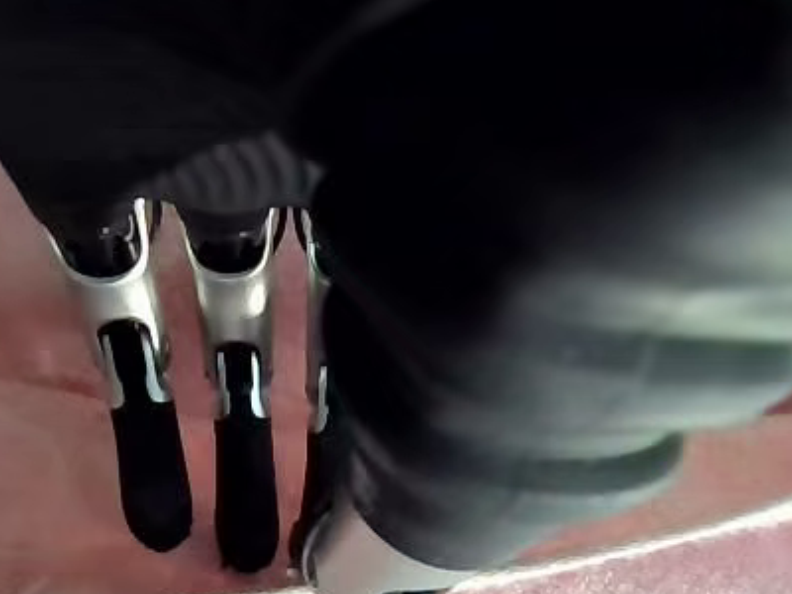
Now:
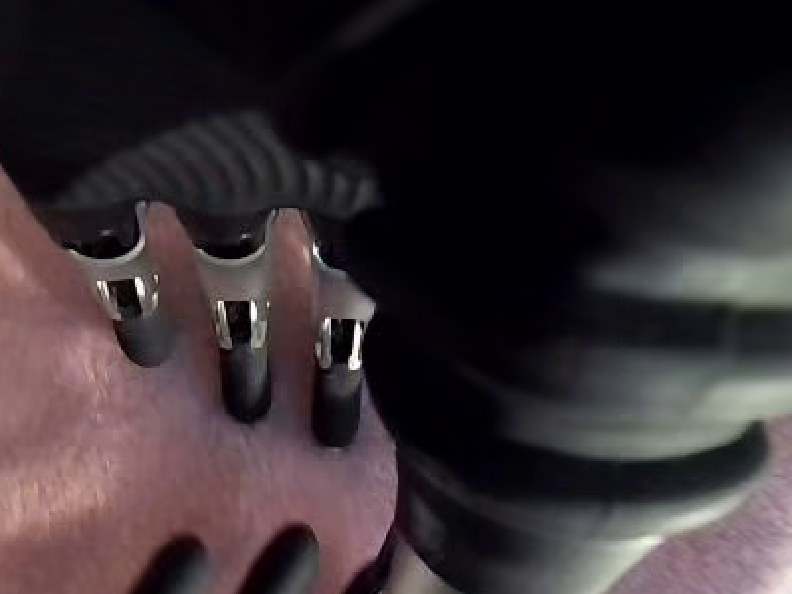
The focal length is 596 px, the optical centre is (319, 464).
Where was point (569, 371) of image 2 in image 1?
on the gripper
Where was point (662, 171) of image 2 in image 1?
on the gripper
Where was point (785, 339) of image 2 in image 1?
on the gripper
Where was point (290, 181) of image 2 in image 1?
on the gripper
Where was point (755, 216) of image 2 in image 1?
on the gripper
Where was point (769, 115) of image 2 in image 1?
on the gripper
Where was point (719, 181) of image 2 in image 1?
on the gripper
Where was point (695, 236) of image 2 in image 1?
on the gripper
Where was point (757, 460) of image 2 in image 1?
on the gripper
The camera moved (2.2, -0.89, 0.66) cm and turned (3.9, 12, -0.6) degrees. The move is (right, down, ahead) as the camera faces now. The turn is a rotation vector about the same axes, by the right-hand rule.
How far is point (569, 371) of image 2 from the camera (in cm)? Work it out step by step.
In image 1: it moves with the camera, so can't triangulate
Estimated depth ≈ 5.0 cm
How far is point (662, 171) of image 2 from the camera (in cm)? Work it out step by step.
In image 1: it moves with the camera, so can't triangulate
Estimated depth ≈ 4.1 cm
